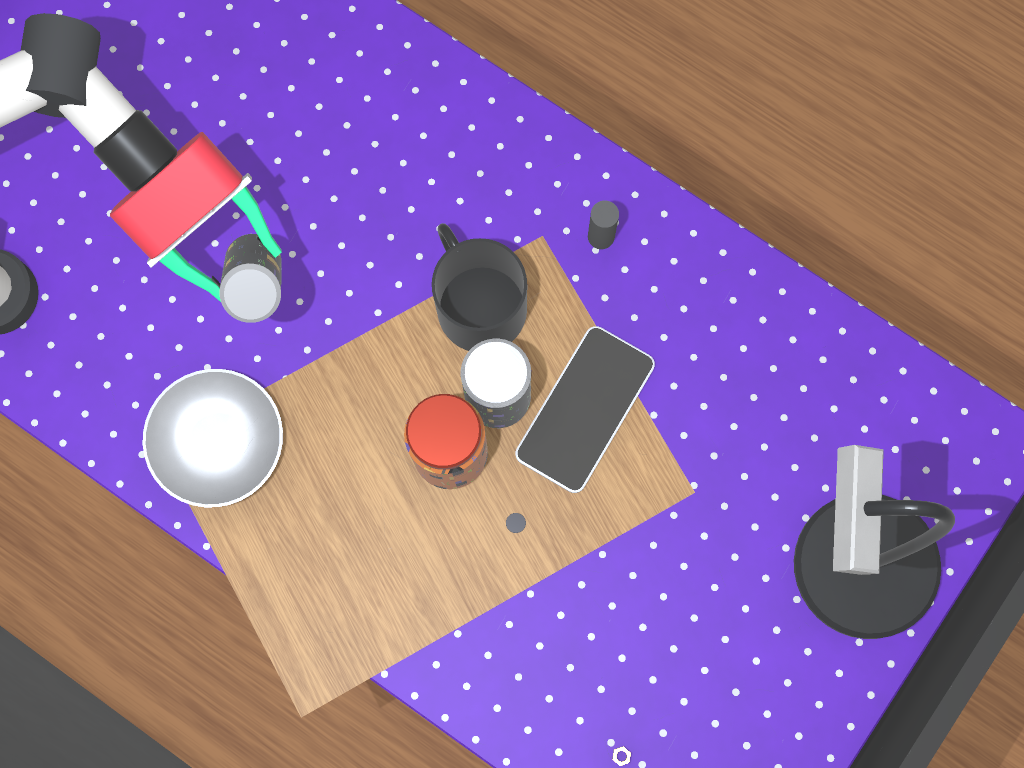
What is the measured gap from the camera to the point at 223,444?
153.9 centimetres

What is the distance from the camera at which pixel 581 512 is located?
1.527 metres

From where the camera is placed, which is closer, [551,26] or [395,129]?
[395,129]

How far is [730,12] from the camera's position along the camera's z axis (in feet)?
8.473

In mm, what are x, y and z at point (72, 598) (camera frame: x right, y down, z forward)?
(-686, 335, 2400)

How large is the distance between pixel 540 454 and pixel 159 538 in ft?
3.528

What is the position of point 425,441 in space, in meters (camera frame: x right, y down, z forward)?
(-0.079, 0.052, 1.405)

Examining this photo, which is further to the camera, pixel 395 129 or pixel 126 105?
pixel 395 129

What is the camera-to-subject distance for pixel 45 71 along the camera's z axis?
128.8cm

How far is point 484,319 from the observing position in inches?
61.49

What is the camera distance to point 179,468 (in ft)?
5.023

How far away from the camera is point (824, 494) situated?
60.19 inches

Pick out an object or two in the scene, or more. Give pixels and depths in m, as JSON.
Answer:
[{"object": "can", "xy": [497, 382], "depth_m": 1.429}, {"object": "phone", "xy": [585, 409], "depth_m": 1.538}]

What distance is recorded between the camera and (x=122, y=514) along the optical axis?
2.425m

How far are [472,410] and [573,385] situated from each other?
0.167 m

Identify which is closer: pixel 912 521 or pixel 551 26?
pixel 912 521

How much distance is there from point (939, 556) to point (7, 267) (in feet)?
3.176

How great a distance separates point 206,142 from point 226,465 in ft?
1.145
